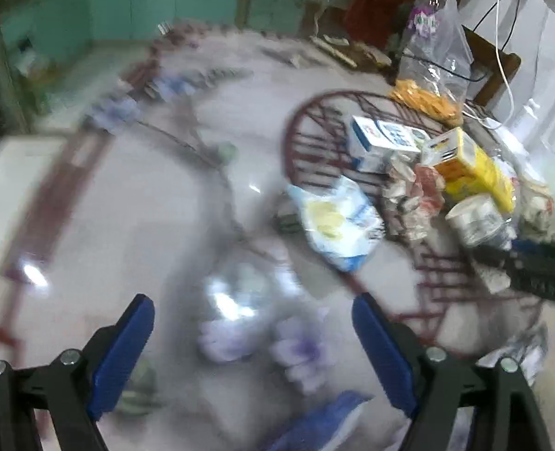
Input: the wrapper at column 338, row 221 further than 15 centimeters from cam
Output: yes
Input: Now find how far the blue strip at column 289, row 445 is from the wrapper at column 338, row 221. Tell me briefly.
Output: Roughly 17.1 centimeters.
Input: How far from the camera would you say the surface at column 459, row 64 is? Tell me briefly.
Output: It's about 42.3 centimeters away.
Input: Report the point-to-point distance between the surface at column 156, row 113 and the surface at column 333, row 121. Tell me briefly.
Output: That's roughly 21.5 centimeters.
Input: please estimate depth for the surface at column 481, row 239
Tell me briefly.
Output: 21.8 centimeters.
